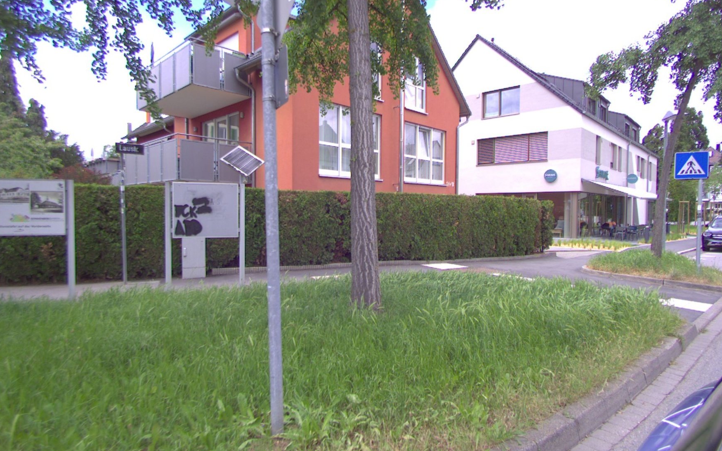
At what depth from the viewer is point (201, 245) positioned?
28.4 feet

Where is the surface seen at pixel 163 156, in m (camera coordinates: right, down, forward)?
(-5.97, -2.01, 12.12)

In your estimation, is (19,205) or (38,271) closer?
(19,205)

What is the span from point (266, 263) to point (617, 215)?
3077cm

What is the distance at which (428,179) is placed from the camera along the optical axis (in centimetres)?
1690

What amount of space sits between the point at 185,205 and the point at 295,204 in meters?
3.55

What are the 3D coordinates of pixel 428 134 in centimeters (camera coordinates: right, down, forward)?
(284, -366, 1717)

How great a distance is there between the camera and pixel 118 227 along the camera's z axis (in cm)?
824

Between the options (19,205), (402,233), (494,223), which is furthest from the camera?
(494,223)

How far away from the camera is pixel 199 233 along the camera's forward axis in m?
6.31

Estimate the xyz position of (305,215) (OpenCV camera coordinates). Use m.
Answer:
(-1.32, -0.22, 9.62)

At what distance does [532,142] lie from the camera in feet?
83.2

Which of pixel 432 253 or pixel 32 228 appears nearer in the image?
pixel 32 228

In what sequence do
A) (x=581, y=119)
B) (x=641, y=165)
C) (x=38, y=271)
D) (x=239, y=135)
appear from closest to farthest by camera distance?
(x=38, y=271), (x=239, y=135), (x=581, y=119), (x=641, y=165)

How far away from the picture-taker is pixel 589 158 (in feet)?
79.3

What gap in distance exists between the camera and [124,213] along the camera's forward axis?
7.92 metres

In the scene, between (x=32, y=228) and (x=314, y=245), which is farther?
(x=314, y=245)

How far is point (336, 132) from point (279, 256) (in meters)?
5.32

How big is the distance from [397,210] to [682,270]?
636 cm

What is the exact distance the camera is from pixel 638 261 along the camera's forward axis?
1006cm

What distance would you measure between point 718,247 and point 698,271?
14427 mm

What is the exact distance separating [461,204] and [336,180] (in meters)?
3.95

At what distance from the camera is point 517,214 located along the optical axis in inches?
498
